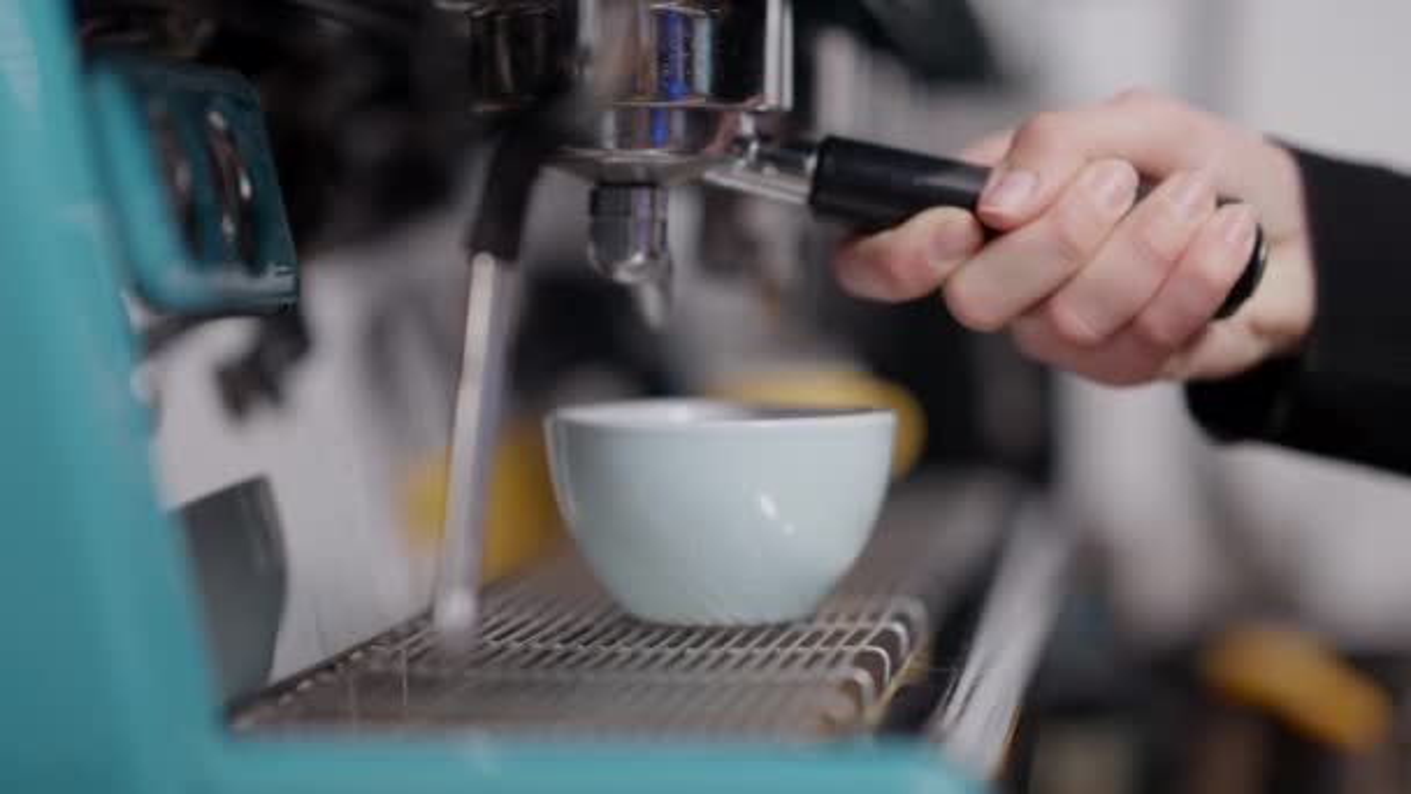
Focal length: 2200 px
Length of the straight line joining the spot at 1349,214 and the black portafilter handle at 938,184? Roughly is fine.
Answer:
approx 163 mm
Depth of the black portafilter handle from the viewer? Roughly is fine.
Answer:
Maybe 580 mm.
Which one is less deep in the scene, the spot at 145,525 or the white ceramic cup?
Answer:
The spot at 145,525 sits closer.
